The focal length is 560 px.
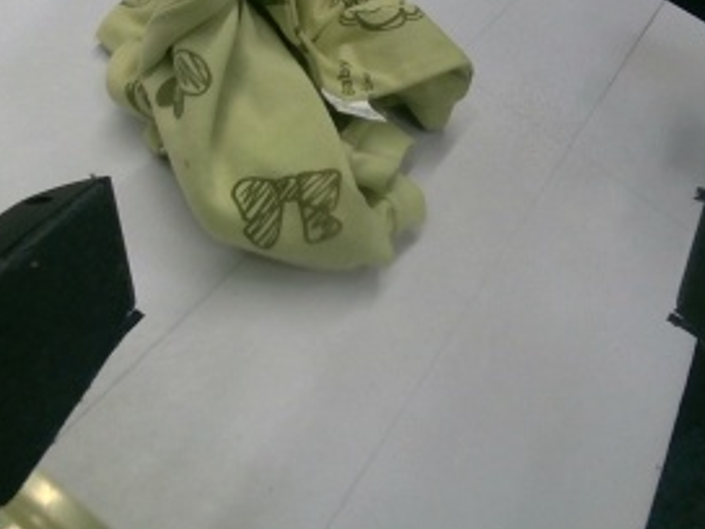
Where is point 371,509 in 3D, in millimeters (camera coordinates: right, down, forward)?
(7, 90, 207)

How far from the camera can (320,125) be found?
22.6cm

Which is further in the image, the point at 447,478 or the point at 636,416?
the point at 636,416

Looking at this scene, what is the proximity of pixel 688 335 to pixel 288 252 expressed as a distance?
0.704 feet

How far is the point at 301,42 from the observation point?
9.29 inches

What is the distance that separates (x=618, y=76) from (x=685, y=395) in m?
0.239

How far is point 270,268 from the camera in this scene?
24.8 centimetres

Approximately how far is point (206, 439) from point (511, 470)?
0.396 ft

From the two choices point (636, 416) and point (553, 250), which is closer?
point (636, 416)

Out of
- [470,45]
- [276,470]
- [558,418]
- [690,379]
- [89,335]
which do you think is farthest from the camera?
[470,45]

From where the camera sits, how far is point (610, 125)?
1.197 ft

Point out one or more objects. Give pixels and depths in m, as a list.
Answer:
- small white tag (361, 105): 0.258 m

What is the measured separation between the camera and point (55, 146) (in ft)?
0.833

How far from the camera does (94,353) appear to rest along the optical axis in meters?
0.081

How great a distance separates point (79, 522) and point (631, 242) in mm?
293

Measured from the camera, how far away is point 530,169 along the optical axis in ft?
1.056

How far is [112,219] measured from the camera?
84 mm

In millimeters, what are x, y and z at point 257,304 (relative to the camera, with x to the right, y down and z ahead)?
(-39, 17, 238)
